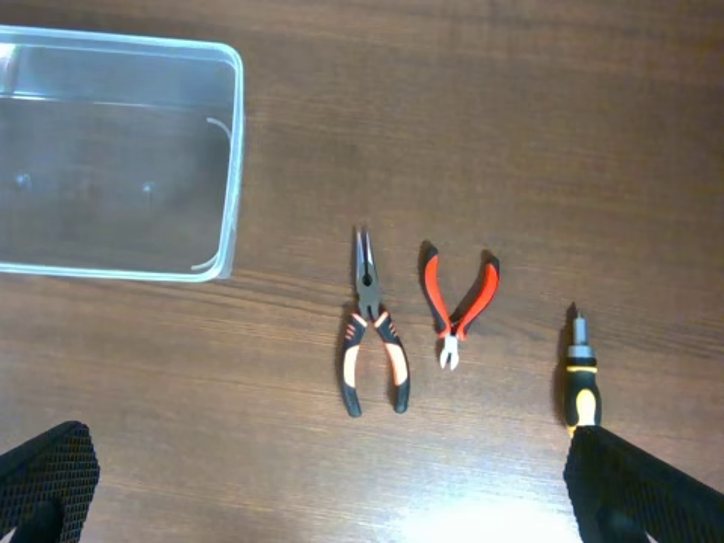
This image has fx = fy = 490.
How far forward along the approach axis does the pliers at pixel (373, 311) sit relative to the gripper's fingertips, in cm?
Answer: 31.8 centimeters in the pointing direction.
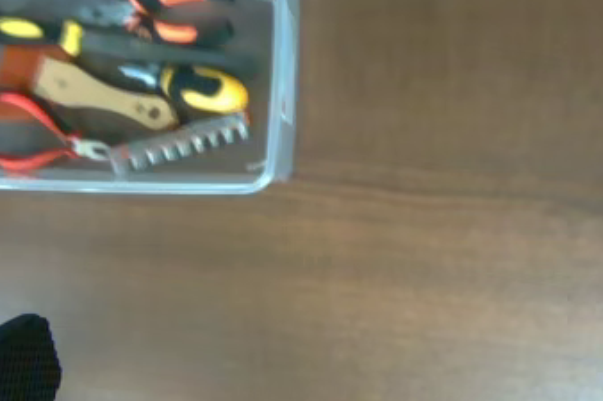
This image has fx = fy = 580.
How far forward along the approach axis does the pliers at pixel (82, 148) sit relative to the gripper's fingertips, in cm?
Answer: 36.2 centimeters in the pointing direction.
